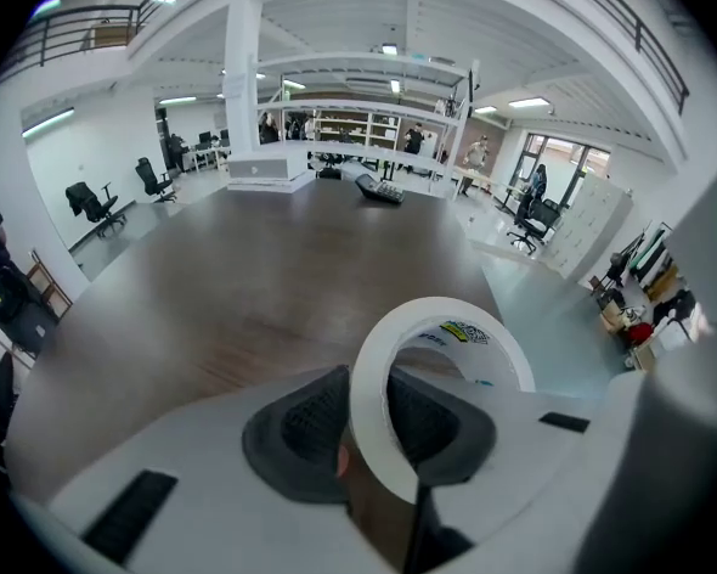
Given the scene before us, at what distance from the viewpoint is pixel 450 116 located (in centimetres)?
115.5

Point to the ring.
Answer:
(446, 318)

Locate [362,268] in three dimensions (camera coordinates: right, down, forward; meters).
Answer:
(0.007, -0.030, 0.289)

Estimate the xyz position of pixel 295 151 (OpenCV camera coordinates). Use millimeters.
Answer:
(-211, -447, 500)

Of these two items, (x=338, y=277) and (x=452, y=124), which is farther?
(x=452, y=124)

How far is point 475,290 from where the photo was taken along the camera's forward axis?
10.95 inches

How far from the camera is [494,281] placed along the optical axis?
5.627 feet

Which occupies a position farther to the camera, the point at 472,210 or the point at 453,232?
the point at 472,210

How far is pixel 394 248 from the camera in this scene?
0.337m

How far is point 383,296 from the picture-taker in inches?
9.95

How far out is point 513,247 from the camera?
2668mm

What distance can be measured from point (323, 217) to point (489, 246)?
2892 millimetres

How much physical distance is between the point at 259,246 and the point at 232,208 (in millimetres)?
235

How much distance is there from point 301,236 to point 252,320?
194 mm

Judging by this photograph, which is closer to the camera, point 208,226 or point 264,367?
point 264,367

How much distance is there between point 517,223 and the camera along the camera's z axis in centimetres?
298.4

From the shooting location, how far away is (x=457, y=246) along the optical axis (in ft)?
1.215

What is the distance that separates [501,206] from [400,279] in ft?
20.982
